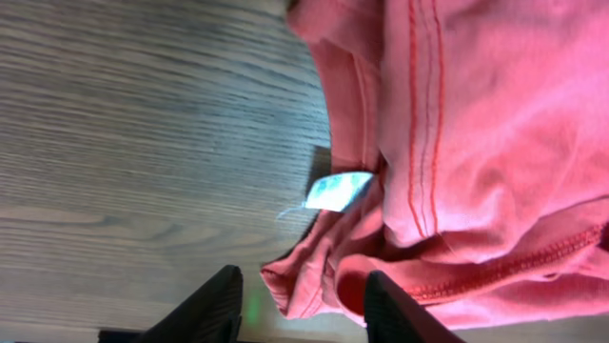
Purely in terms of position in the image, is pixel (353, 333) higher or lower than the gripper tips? lower
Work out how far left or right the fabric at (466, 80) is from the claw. 5.6 centimeters right
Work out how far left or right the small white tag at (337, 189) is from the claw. 1.7 centimeters right
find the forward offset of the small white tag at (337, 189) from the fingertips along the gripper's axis 6.6 centimeters
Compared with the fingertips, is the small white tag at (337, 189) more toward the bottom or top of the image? top
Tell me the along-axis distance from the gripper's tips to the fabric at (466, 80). 3.8 centimeters
